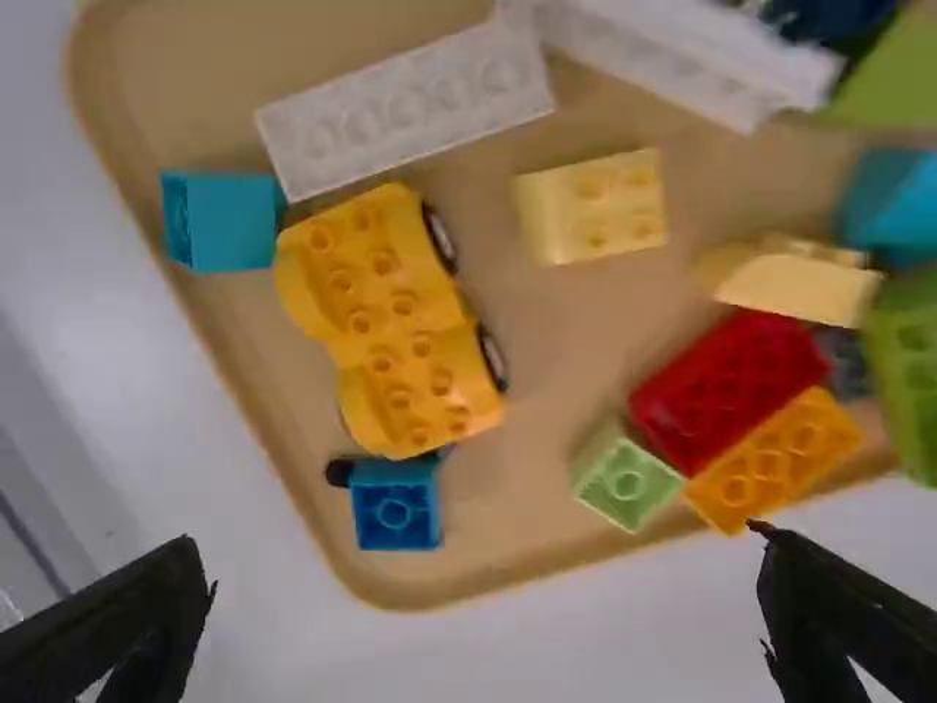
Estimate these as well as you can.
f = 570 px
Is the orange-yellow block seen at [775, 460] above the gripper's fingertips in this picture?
Yes
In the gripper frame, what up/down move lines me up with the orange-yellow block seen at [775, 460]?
5.6 cm down
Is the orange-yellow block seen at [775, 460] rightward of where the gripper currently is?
Yes
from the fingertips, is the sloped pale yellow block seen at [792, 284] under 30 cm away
Yes
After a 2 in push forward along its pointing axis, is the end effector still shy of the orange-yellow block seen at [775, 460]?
Yes
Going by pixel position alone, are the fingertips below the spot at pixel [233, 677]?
No
